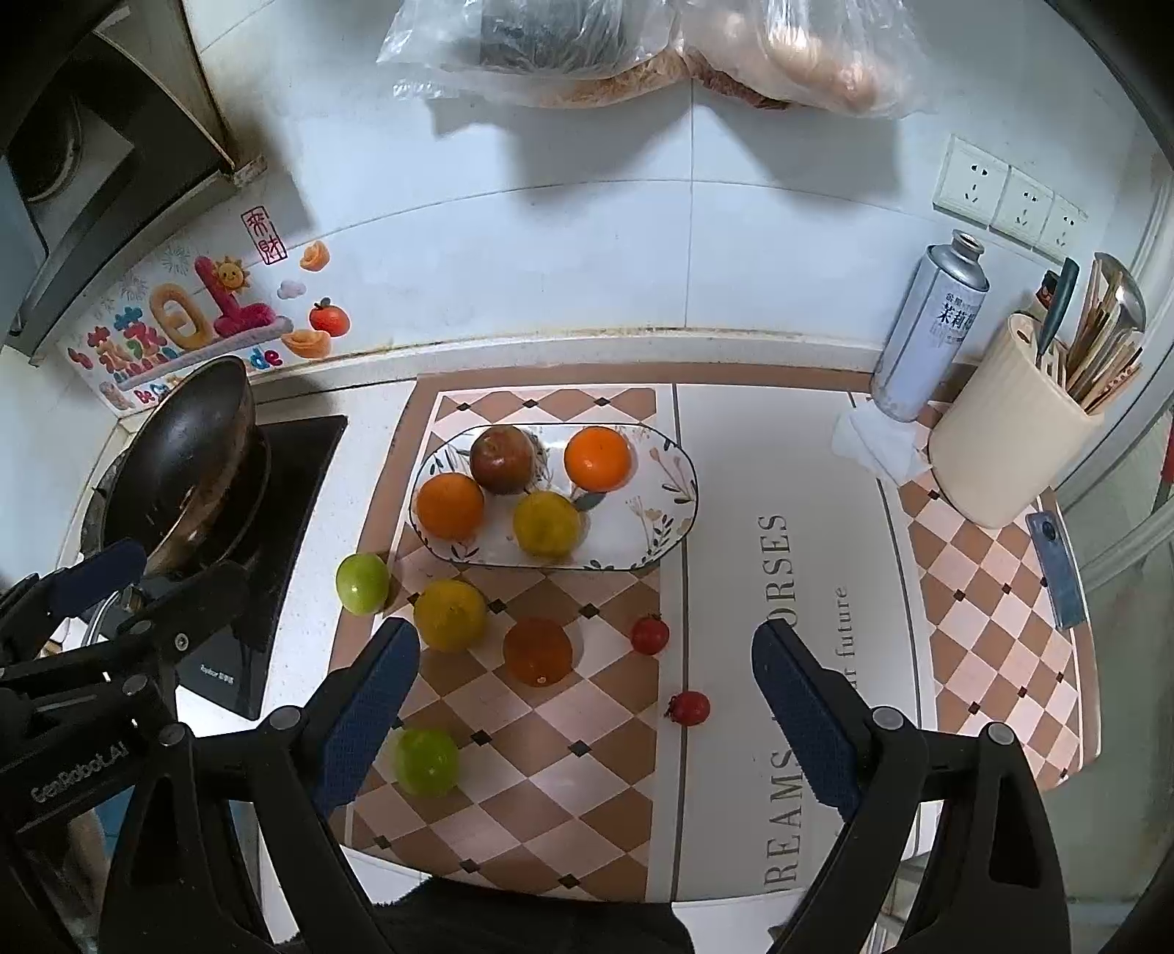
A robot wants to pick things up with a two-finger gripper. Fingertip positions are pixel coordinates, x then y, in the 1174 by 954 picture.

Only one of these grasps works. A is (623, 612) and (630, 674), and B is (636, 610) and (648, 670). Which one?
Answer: B

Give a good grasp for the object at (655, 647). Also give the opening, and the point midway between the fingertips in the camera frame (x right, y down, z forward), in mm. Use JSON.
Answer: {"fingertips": [[619, 633], [679, 642]], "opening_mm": 50, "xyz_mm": [55, 116, 361]}

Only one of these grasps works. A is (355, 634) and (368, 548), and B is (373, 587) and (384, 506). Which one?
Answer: A

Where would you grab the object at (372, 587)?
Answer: [[348, 622], [391, 555]]

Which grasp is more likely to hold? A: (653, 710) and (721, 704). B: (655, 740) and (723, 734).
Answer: A

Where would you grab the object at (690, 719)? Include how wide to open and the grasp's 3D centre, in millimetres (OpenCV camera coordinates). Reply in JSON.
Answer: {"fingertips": [[685, 681], [687, 738]], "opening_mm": 48, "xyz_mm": [82, 168, 328]}

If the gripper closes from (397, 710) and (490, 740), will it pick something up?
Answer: No

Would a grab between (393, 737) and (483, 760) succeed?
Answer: Yes

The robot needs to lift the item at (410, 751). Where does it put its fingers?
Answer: [[429, 718], [440, 808]]

